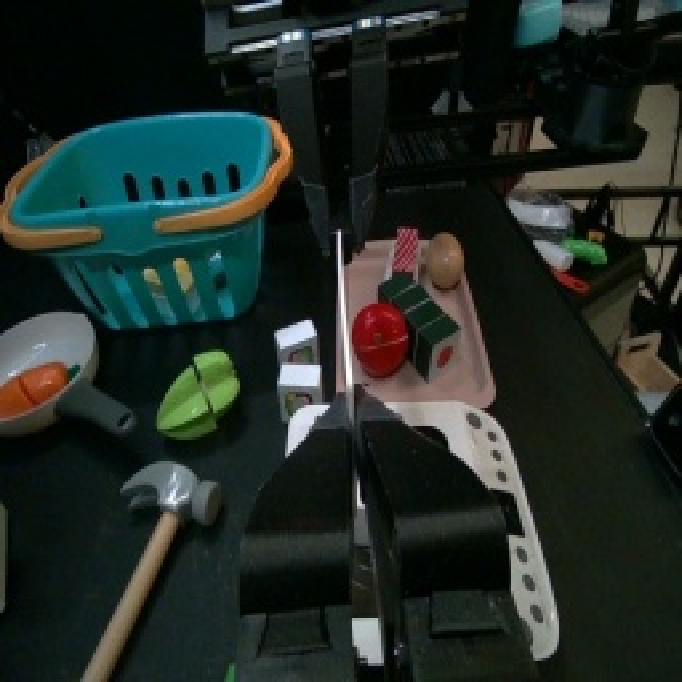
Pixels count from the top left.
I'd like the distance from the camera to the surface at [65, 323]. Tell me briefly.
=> Roughly 464 mm from the viewpoint.
